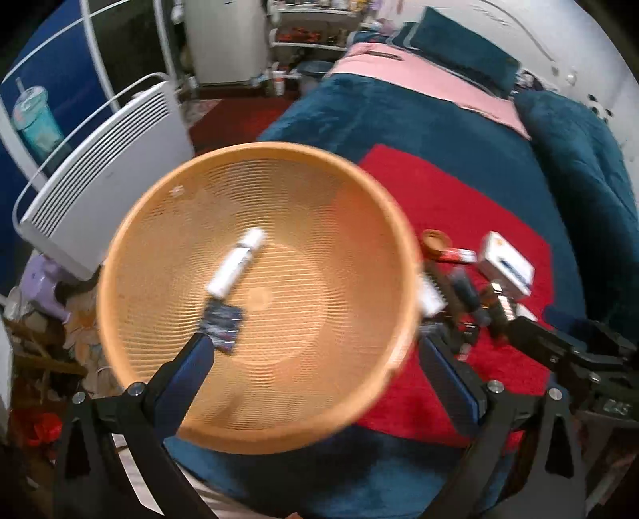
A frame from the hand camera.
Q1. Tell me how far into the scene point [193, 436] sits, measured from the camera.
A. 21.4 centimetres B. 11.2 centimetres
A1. B. 11.2 centimetres

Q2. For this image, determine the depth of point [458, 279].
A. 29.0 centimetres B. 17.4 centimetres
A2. A. 29.0 centimetres

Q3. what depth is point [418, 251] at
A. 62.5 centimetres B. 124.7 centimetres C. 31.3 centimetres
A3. C. 31.3 centimetres

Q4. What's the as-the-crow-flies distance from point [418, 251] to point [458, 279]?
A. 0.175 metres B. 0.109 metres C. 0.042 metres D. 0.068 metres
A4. D. 0.068 metres

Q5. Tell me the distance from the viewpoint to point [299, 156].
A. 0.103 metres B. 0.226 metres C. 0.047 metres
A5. B. 0.226 metres

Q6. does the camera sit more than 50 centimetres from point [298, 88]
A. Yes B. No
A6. A. Yes

